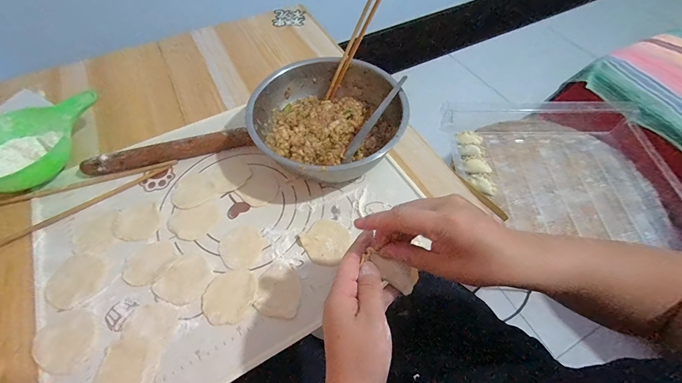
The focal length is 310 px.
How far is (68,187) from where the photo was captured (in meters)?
0.466

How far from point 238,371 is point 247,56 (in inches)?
23.00

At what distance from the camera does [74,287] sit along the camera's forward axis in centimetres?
38.7

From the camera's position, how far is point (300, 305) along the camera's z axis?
38.0 cm

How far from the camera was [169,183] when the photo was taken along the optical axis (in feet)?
1.556

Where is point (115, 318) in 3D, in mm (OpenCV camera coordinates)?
(-267, 150, 366)

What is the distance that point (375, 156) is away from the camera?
0.404 metres

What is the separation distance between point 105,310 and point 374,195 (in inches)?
14.55

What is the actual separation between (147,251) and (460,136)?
575mm

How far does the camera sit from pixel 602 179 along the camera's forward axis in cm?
58.9

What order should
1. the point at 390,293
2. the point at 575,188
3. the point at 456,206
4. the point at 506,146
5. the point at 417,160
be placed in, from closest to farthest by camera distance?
the point at 456,206
the point at 390,293
the point at 417,160
the point at 575,188
the point at 506,146

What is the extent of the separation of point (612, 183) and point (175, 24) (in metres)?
1.192

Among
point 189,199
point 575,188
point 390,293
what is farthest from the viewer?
point 575,188

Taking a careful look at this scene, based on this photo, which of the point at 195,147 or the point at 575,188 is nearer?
the point at 195,147

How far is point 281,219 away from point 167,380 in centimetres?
22.1

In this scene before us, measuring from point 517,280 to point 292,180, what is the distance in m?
0.326

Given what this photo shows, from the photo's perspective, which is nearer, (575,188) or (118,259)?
(118,259)

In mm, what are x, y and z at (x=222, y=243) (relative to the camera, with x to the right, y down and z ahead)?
(-160, 70, 419)

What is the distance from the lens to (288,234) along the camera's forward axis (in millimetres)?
427

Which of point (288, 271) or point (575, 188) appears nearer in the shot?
point (288, 271)

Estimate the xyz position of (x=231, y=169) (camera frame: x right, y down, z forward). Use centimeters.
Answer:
(-17.1, -3.4, 48.3)

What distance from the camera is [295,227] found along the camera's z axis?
43.2cm

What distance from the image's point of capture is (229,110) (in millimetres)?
555
